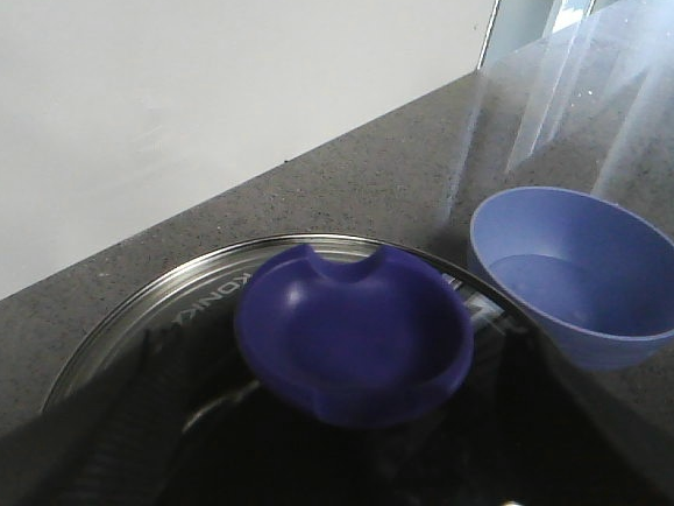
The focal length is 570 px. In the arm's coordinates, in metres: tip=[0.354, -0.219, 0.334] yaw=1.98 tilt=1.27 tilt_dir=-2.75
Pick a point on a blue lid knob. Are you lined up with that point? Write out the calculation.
Blue lid knob: pixel (353, 331)
Spot straight below the gripper: (338, 418)
Offset right in the picture ~ 0.005 m
Offset up in the picture ~ 0.031 m
Picture right, in the arm's axes = (cos(yaw), sin(yaw)) = (cos(1.98), sin(1.98)) = (-0.398, 0.917)
Picture up, in the arm's axes = (-sin(yaw), cos(yaw)) = (-0.917, -0.398)
Move = offset right * picture right + offset up * picture up = 0.005 * (-0.398, 0.917) + 0.031 * (-0.917, -0.398) = (-0.030, -0.008) m
New position = tip + move = (0.354, -0.219) + (-0.030, -0.008) = (0.324, -0.227) m
Length of the move = sqrt((-0.030)**2 + (-0.008)**2) = 0.031 m
Lined up (within 0.02 m)? 0.031 >= 0.02, so no
